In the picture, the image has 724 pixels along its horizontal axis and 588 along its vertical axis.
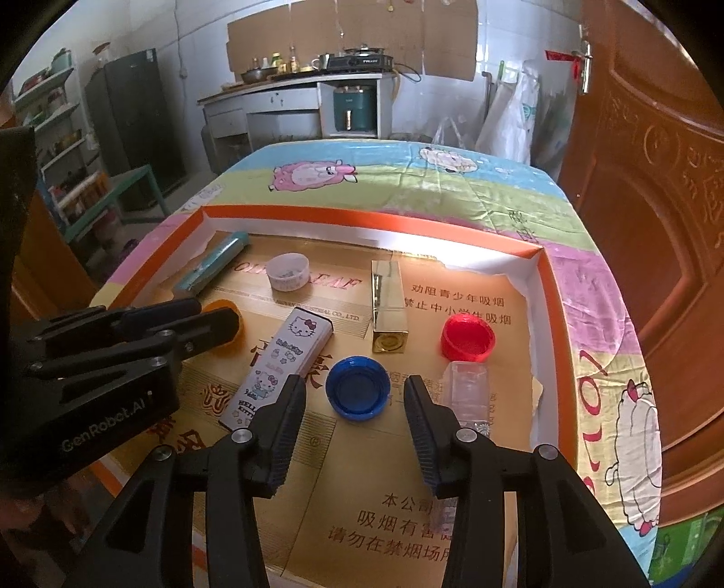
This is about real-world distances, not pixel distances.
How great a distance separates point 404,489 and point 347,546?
0.038 meters

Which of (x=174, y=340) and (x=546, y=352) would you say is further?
(x=546, y=352)

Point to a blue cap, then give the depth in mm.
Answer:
(358, 389), 129 mm

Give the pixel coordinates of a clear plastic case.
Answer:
(466, 389)

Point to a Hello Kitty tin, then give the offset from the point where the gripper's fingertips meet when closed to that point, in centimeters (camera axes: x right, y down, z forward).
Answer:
(281,367), offset (-3.9, -0.8, 0.6)

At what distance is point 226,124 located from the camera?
54.23 inches

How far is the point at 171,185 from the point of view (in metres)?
1.991

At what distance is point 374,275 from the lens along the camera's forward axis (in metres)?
0.168

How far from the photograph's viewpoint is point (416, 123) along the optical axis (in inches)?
60.02

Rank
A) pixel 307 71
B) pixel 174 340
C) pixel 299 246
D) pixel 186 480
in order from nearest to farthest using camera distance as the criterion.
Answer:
pixel 186 480 < pixel 174 340 < pixel 299 246 < pixel 307 71

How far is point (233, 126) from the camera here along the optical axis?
1384 mm

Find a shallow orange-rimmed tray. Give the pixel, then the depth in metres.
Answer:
(362,217), 0.197 metres

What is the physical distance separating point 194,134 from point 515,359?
2.876 m

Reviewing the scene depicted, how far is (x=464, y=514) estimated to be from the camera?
0.048m

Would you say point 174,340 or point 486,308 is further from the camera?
point 486,308

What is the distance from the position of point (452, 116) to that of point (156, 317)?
1950 millimetres

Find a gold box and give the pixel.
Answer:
(388,308)

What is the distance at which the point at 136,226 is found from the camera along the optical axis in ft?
4.854

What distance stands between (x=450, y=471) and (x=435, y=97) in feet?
6.453

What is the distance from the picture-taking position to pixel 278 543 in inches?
3.59

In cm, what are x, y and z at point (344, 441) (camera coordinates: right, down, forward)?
(-0.6, 6.3, 12.3)

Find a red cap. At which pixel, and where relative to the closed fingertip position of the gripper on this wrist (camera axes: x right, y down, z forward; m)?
(467, 337), offset (0.061, -0.021, 0.019)

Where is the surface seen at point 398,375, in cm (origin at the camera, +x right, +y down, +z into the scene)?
(2.2, 3.5, 14.3)
